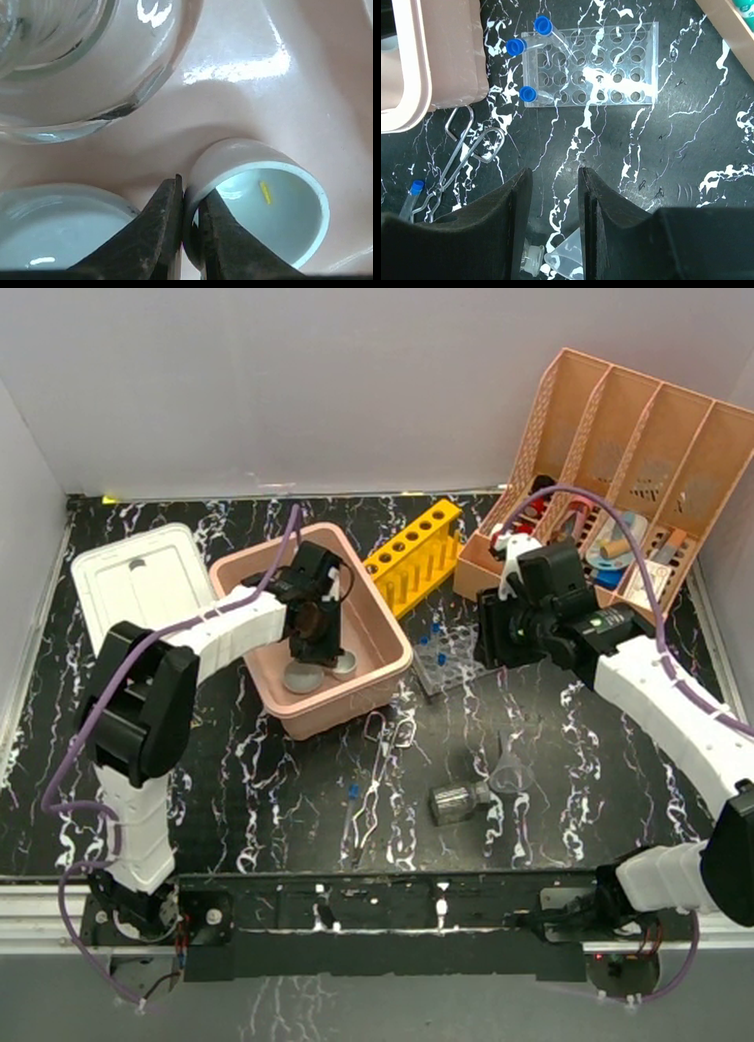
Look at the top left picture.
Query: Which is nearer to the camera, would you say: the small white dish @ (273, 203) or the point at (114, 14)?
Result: The point at (114, 14)
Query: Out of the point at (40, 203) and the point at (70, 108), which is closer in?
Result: The point at (70, 108)
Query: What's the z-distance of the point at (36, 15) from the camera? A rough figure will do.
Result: 11 centimetres
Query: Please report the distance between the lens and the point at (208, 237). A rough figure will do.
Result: 10 centimetres
